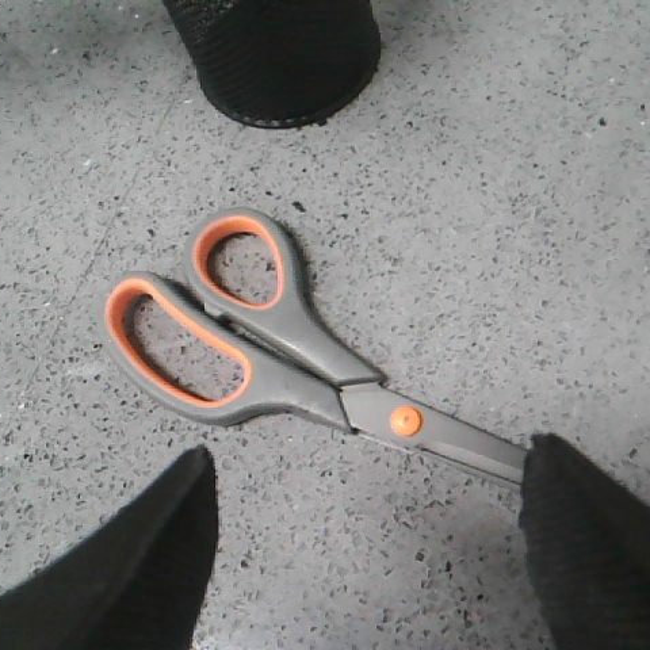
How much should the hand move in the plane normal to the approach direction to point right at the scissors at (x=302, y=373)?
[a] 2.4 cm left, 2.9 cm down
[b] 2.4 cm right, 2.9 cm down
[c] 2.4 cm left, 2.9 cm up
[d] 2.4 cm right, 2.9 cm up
a
